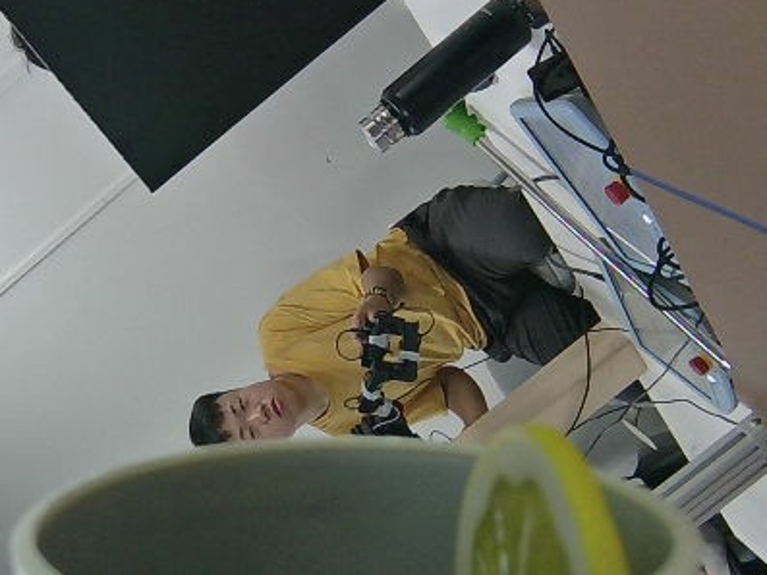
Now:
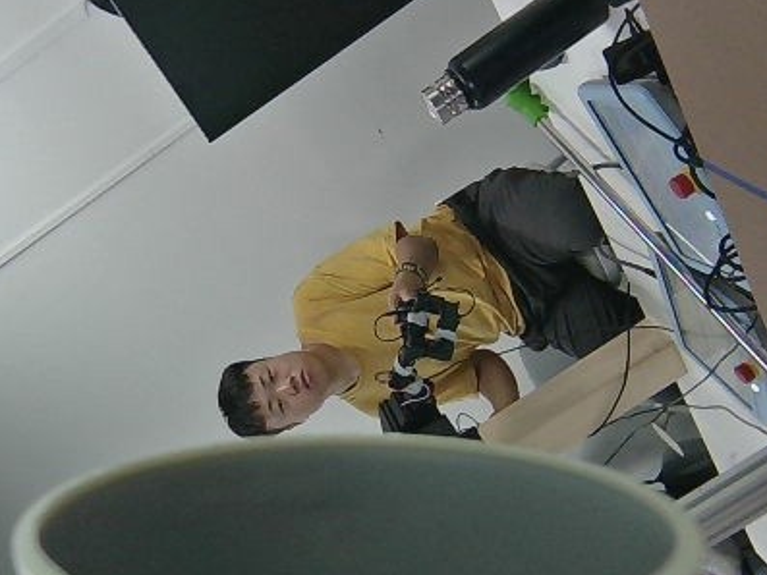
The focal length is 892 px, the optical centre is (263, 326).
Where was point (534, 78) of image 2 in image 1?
[469, 99]
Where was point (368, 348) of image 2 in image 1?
[335, 374]
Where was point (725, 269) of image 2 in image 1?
[666, 268]
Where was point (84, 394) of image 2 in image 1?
[58, 448]
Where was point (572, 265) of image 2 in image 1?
[526, 275]
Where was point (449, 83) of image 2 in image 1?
[384, 114]
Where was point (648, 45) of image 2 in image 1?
[568, 63]
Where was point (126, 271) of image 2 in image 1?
[90, 321]
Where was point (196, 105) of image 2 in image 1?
[135, 157]
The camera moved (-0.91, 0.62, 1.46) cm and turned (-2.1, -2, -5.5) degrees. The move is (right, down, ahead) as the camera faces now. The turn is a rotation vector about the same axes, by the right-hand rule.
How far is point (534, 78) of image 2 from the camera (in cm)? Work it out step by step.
Same point in image 1: (469, 99)
Lens distortion: small
With the camera's turn undone = (469, 99) rotated by (2.1, 2, 5.5) degrees = (527, 84)
Disparity in x = 527 - 534 = -7 px, too small to triangulate
Depth by eye ~ 144.6 cm
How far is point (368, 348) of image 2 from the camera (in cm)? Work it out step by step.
Same point in image 1: (335, 374)
Lens distortion: small
With the camera's turn undone = (335, 374) rotated by (2.1, 2, 5.5) degrees = (363, 350)
Disparity in x = 363 - 368 = -5 px, too small to triangulate
Depth by eye ~ 220.7 cm
